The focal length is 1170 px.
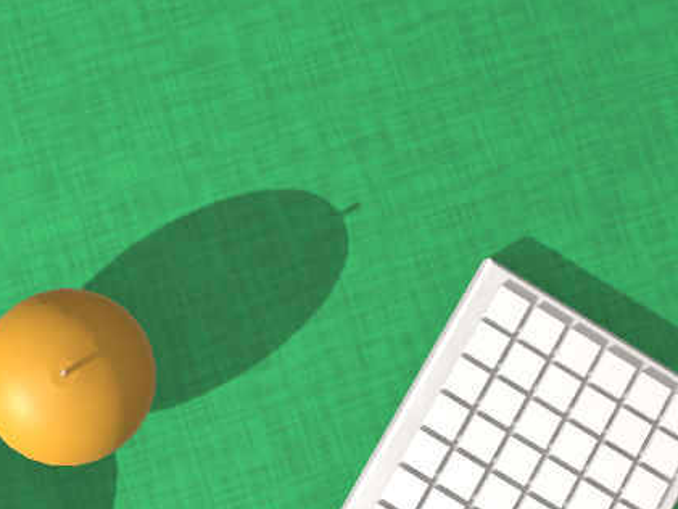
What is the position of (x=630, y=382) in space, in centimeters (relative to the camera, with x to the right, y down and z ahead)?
(13.3, 5.9, 55.2)

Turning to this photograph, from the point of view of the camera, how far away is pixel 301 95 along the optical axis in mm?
556

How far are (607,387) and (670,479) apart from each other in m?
0.051

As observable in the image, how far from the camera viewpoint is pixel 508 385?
53.8cm

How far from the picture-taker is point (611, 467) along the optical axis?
0.542 m

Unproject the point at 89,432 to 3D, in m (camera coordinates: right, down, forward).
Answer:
(-0.099, 0.071, 0.458)

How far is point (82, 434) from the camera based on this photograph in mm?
457

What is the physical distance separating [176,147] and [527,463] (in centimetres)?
21.5

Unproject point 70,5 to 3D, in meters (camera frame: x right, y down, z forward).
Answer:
(-0.126, -0.117, 0.542)

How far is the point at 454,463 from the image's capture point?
0.529m

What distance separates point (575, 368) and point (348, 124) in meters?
0.153

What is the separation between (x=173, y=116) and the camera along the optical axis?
544 millimetres

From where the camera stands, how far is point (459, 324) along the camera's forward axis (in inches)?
21.29

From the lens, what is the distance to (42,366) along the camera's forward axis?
0.452 meters

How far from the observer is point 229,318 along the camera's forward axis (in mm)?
536
